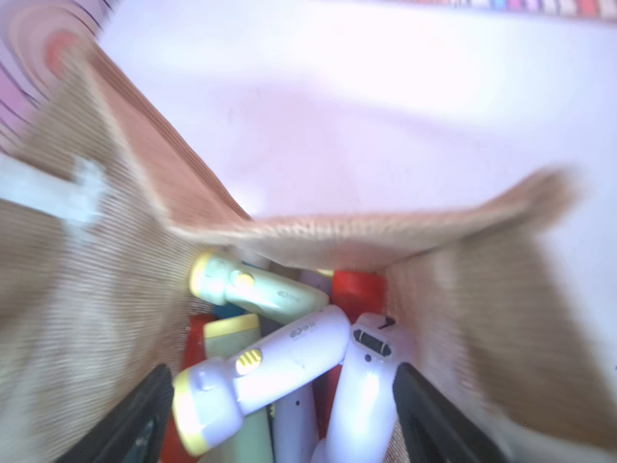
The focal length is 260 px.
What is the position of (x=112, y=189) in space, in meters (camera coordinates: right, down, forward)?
(-0.104, -0.021, 0.129)

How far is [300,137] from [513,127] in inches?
9.67

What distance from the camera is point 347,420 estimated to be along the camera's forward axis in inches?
6.24

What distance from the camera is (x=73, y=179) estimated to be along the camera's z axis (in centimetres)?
11.4

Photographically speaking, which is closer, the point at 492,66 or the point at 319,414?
the point at 319,414

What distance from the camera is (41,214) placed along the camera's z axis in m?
0.111

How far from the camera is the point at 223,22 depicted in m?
0.408

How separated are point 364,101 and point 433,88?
84mm

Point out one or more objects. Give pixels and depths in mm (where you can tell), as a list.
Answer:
- upright lilac flashlight (365, 385): 155 mm
- pale green flashlight (265, 292): 216 mm
- red flashlight (357, 284)
- slanted lilac flashlight (285, 361): 173 mm

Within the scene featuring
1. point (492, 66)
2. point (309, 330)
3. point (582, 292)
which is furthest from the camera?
point (492, 66)

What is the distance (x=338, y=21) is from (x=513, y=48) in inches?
8.87

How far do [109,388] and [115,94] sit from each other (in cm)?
15.9

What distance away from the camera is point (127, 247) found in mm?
147

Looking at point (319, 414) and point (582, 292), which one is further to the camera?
point (582, 292)

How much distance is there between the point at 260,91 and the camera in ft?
1.206

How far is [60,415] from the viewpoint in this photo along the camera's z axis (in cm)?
12.6

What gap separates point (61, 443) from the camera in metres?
0.127

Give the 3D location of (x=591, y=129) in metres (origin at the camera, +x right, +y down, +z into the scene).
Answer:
(0.305, -0.103, 0.311)
